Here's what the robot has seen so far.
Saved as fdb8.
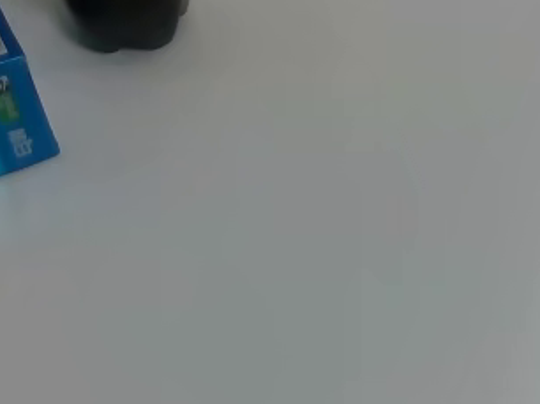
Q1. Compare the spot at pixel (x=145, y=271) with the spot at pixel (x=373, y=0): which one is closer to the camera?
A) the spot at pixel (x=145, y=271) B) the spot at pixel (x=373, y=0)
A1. A) the spot at pixel (x=145, y=271)

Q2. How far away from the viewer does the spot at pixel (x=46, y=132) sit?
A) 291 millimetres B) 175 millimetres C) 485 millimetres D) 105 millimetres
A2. C) 485 millimetres

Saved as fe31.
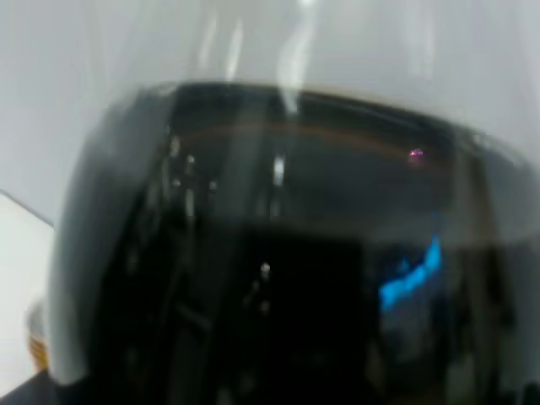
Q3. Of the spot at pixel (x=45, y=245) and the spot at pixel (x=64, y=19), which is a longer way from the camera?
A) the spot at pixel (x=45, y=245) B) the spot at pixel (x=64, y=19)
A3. A) the spot at pixel (x=45, y=245)

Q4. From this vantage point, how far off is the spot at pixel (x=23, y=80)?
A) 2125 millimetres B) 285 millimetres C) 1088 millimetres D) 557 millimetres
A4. D) 557 millimetres

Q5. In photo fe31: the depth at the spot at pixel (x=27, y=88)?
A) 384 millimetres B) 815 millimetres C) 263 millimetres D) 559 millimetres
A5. D) 559 millimetres

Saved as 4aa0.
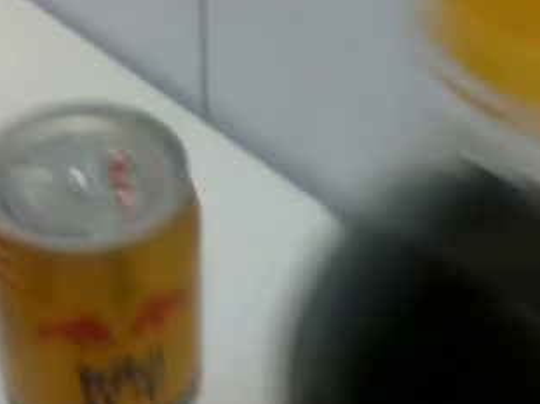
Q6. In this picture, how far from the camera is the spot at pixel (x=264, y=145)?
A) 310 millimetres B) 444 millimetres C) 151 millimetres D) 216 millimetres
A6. B) 444 millimetres

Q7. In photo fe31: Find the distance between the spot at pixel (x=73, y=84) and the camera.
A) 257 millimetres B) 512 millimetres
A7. B) 512 millimetres

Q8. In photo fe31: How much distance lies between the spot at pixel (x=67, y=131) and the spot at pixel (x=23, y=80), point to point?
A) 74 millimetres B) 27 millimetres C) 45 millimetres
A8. A) 74 millimetres

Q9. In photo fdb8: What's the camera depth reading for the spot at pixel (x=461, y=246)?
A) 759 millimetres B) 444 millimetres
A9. B) 444 millimetres

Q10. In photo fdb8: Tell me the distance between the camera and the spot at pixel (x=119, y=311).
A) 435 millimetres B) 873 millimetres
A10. A) 435 millimetres

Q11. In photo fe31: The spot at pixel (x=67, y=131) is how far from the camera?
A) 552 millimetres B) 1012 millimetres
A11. A) 552 millimetres

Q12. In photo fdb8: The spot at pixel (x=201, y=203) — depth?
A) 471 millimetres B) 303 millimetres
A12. A) 471 millimetres

